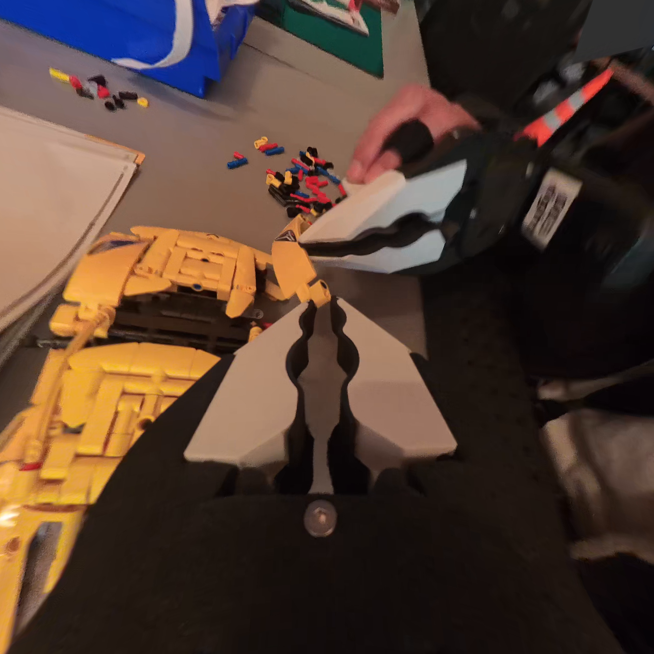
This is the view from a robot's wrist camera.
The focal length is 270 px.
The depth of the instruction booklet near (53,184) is 21 cm.
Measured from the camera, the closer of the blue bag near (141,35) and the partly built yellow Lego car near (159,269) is the partly built yellow Lego car.
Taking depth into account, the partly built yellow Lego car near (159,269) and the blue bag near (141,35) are 28 cm apart.
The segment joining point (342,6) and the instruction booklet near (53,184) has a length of 75 cm.
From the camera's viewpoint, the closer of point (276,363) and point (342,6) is point (276,363).
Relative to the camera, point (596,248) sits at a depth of 14 cm.
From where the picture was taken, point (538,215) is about 18 cm away.
